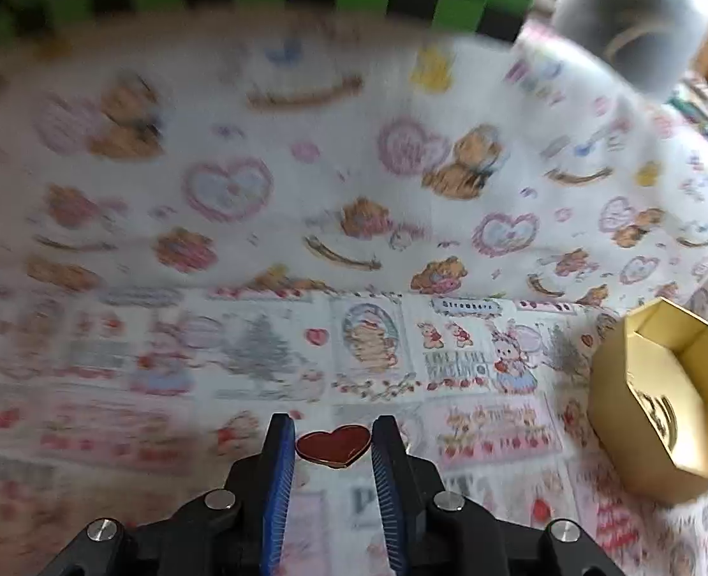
What's the camera depth reading for pixel (451,221) (mm)? 177 millimeters
What's the depth of pixel (563,136) in this frame (mm)? 143 millimeters
camera to pixel (275,242) distance pls
Measure in mm. 176 millimeters
closest to cam between pixel (457,382) and pixel (140,41)? pixel (140,41)
Find the depth of pixel (477,208). Measure in mm. 172 millimeters
